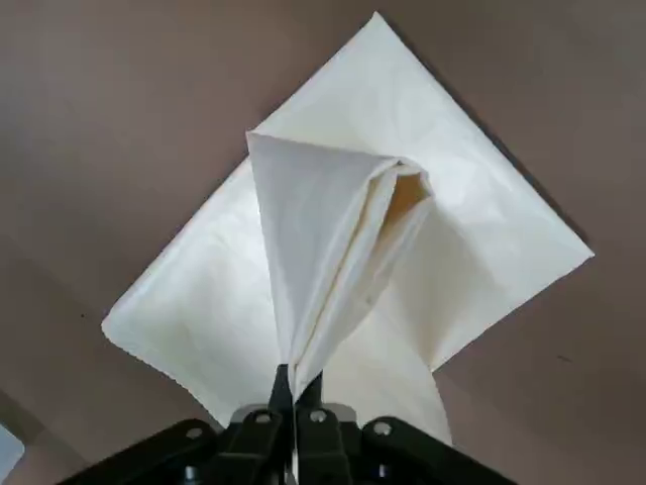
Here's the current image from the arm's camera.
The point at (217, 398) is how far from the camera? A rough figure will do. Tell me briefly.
Looking through the camera, the point at (217, 398) is about 0.38 m away.
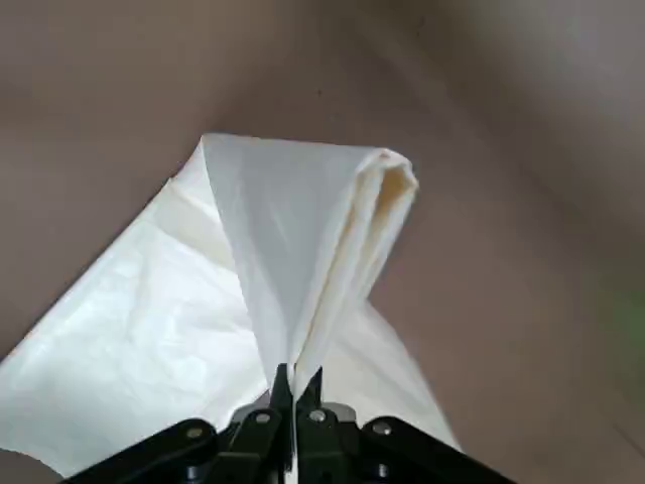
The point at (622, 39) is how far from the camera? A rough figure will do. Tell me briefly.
Looking through the camera, the point at (622, 39) is about 0.44 m away.
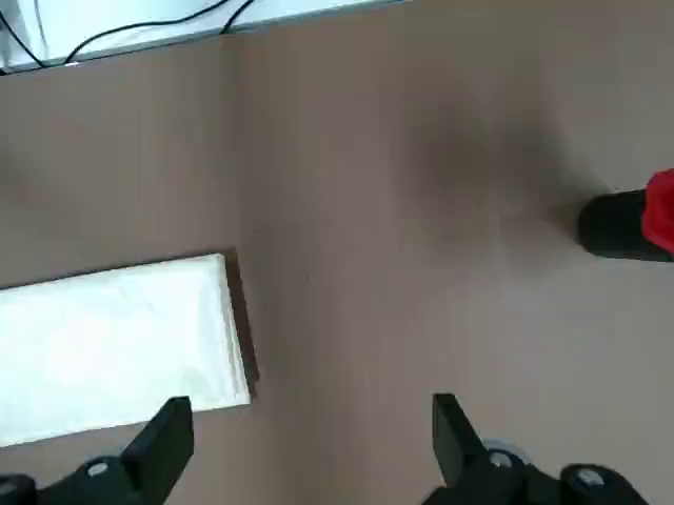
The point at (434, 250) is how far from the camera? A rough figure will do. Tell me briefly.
Looking through the camera, the point at (434, 250) is about 0.62 m away.
